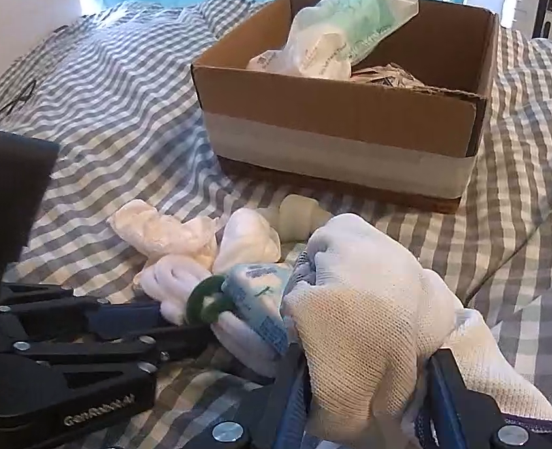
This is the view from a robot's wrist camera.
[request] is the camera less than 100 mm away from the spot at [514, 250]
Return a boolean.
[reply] false
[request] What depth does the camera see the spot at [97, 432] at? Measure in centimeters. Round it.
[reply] about 19 cm
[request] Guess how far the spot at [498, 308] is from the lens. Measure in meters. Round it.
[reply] about 0.20 m
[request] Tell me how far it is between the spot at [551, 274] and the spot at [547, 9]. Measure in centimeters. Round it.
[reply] about 176 cm
